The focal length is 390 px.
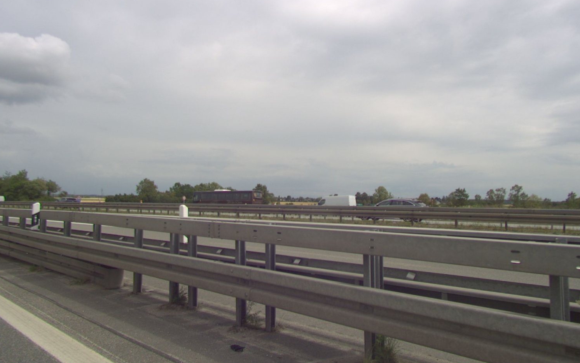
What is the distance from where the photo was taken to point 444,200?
76.3 feet

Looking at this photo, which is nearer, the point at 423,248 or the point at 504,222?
the point at 423,248

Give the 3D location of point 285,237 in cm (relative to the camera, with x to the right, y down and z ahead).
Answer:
(-17, 198, 1394)

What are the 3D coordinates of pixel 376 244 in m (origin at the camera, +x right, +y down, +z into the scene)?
(2.66, 1.88, 11.92)

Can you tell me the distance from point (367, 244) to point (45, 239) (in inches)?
339

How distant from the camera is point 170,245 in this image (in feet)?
38.7

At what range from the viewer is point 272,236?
47.1ft

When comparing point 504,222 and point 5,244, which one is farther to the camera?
point 504,222

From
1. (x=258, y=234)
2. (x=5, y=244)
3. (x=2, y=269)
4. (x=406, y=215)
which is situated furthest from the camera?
(x=406, y=215)

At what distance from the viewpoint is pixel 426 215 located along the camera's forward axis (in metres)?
18.4

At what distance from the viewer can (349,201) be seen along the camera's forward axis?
45994 millimetres

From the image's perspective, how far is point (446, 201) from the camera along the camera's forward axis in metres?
23.0

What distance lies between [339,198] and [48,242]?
41.1 metres

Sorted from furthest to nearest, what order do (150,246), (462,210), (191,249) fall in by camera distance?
(462,210) → (150,246) → (191,249)

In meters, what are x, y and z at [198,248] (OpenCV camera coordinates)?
(-2.62, 1.87, 11.00)

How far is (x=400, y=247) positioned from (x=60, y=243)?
8.81 meters

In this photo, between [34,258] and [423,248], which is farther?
[423,248]

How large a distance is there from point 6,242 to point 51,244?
4270 mm

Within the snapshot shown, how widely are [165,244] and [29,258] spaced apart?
14.4 feet

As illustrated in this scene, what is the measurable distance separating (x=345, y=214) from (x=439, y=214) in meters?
4.85

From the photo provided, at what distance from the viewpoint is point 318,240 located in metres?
13.1

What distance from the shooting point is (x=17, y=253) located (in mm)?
8509

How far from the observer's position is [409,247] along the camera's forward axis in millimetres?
11248
